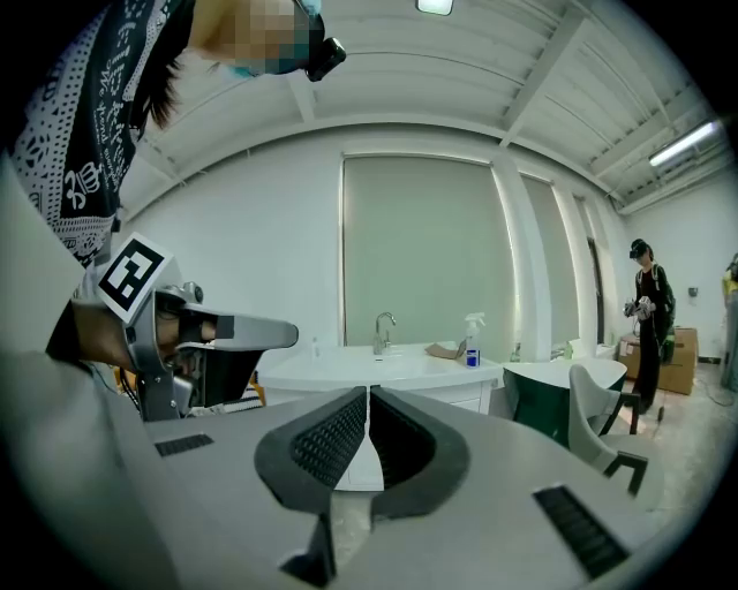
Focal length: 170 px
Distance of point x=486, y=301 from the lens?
approx. 1.29 meters
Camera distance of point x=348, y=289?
approx. 1.29 meters
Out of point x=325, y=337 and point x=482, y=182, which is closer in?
point x=325, y=337
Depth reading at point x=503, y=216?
approx. 1.33 meters
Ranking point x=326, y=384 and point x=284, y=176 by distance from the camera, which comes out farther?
point x=284, y=176
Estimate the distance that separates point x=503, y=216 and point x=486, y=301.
approx. 0.89 meters
